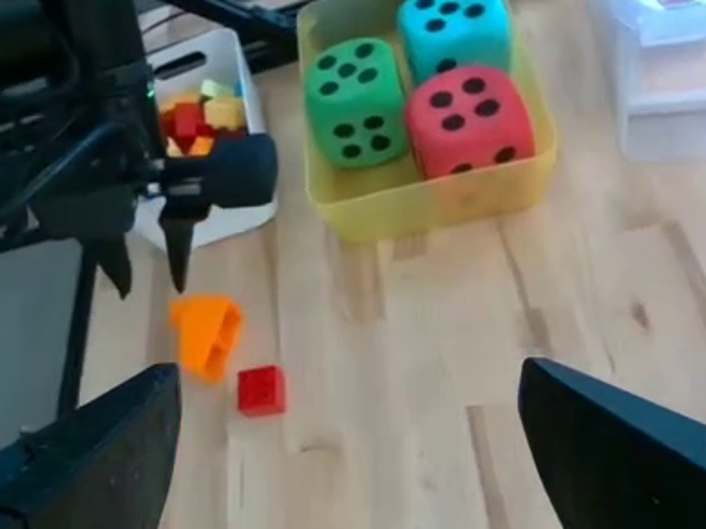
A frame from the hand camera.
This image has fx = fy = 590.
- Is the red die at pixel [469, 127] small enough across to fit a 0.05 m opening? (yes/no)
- No.
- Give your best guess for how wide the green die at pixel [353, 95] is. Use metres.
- 0.077 m.
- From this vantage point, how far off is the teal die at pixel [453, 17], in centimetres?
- 48.1 cm.
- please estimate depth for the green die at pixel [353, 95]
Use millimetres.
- 473 mm.
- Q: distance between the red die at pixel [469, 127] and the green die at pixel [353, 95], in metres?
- 0.104 m.
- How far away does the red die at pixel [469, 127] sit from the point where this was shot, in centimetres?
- 41.7 cm.
